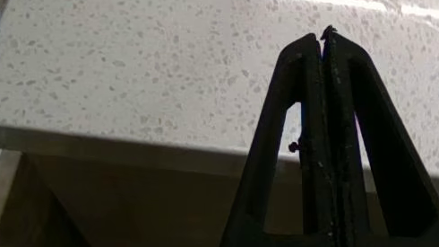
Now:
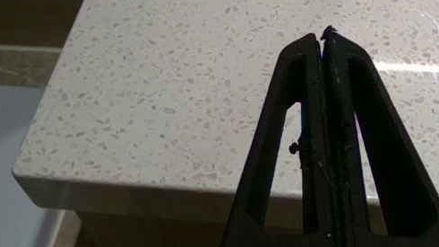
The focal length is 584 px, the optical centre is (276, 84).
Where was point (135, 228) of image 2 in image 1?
[82, 167]
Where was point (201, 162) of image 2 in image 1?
[148, 116]
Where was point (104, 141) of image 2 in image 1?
[55, 90]
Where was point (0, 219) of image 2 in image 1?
out of view
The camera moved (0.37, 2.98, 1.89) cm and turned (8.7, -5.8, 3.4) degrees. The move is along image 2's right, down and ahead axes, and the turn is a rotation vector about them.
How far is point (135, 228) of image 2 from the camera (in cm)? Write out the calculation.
Same point in image 1: (82, 167)
Lens distortion: small
Without the rotation = (82, 167) rotated by (-8.7, 5.8, -3.4) degrees = (148, 266)
Disparity in y = 266 - 228 = 38 px
Pixels from centre = 266 - 84 = 182 px
Depth = (focal length × move down - pixels from centre × move ahead) / disparity = (584 × 2.98 - 182 × 1.89) / 38 = (1740.32 - 343.98) / 38 = 1396.34 / 38 = 36.7 cm
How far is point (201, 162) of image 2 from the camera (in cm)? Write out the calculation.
Same point in image 1: (148, 116)
Lens distortion: small
Without the rotation = (148, 116) rotated by (-8.7, 5.8, -3.4) degrees = (212, 211)
Disparity in y = 211 - 162 = 49 px
Pixels from centre = 211 - 84 = 127 px
Depth = (focal length × move down - pixels from centre × move ahead) / disparity = (584 × 2.98 - 127 × 1.89) / 49 = (1740.32 - 240.03) / 49 = 1500.29 / 49 = 30.6 cm
